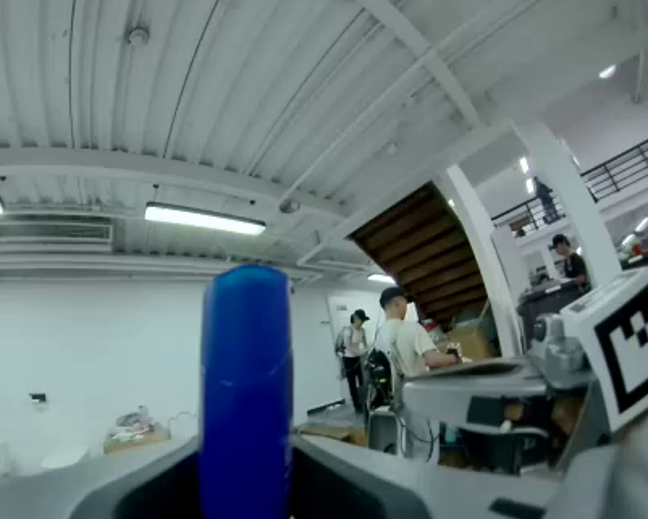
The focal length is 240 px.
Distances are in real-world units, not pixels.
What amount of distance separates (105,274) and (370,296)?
5112 mm

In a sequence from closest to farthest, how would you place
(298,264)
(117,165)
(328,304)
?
(117,165) < (298,264) < (328,304)

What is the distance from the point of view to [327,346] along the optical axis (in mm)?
4131

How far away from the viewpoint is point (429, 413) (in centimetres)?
15.3

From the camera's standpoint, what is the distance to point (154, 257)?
7.531 ft

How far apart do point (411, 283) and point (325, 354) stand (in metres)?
1.839

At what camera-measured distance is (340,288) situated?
16.376 ft

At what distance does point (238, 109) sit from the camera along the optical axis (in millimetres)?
1627

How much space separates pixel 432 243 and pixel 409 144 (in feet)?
4.667

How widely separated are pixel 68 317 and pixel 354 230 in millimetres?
3703

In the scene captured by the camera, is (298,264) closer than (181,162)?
No

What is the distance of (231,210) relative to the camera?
2.572 metres

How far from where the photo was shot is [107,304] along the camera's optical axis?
207.2 cm

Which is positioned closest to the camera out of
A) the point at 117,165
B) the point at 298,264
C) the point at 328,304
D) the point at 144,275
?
the point at 117,165

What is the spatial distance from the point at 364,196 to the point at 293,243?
1.263 m

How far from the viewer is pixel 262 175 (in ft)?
7.501

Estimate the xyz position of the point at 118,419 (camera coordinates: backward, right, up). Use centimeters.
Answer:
(-156.4, -207.5, -161.6)

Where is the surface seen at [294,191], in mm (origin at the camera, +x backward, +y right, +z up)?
(-2528, -275, 695)

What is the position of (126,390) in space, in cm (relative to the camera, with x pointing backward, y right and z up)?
(-181.6, -211.3, -138.0)

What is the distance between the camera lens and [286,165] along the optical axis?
2282 mm

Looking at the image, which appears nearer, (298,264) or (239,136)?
(239,136)

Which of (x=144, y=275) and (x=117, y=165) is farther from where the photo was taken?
(x=144, y=275)

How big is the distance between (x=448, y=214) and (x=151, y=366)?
393.7 cm
